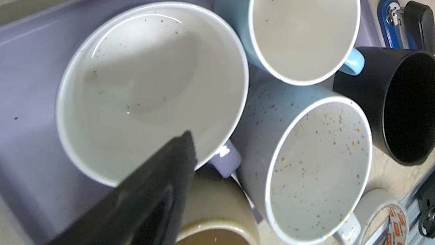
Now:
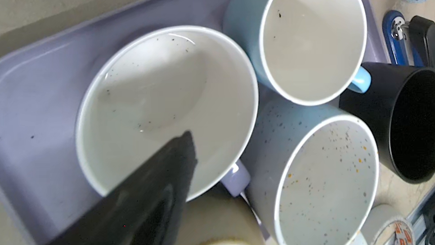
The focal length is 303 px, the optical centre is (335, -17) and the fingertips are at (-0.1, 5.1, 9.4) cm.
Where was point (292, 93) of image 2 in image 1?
[283, 73]
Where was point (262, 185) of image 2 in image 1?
[254, 166]
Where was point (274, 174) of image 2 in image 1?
[265, 155]
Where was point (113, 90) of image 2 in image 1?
[100, 72]
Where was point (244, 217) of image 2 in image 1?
[235, 198]
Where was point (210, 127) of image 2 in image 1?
[200, 109]
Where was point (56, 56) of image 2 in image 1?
[39, 36]
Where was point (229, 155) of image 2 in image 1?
[219, 136]
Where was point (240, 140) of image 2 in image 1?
[230, 122]
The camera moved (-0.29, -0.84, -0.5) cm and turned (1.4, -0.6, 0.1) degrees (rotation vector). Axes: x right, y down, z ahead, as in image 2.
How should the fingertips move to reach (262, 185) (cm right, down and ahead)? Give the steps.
Match in image 1: (254, 166)
Lens distortion: small
Corrected for the turn = (254, 166) rotated by (-1.4, 0.6, -0.1) degrees = (257, 176)
Shift in y = 176 - 185 = -9 px, too small to triangulate
Depth ≈ 19.6 cm
Right of the camera ≈ -4.7 cm
Down from the camera ≈ 12.2 cm
Offset = (right, down, depth) - fingertips = (-4.7, 12.2, 19.6) - (-0.1, 5.1, 9.4) = (-4.6, 7.1, 10.2) cm
If I closed now, would that point be between the fingertips? no
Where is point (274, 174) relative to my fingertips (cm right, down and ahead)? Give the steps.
Match in image 1: (265, 155)
Lens distortion: small, but non-square pixels can throw off triangulation
Depth ≈ 19.1 cm
Right of the camera ≈ -3.8 cm
Down from the camera ≈ 11.3 cm
Offset = (right, down, depth) - fingertips = (-3.8, 11.3, 19.1) - (-0.1, 5.1, 9.4) = (-3.7, 6.2, 9.7) cm
If I closed now, would that point be between the fingertips? no
